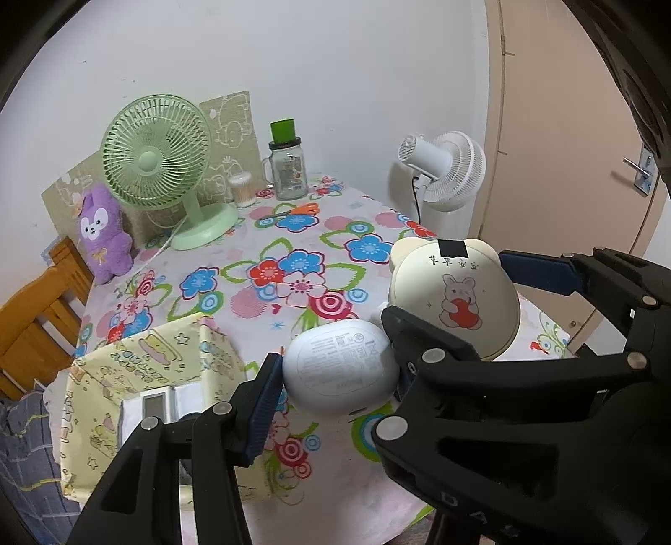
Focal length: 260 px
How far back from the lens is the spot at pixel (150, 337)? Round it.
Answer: 19cm
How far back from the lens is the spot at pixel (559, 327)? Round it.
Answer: 26cm
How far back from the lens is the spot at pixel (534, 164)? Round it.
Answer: 76cm
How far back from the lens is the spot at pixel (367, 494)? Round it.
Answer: 17cm
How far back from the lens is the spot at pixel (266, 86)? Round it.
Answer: 46cm
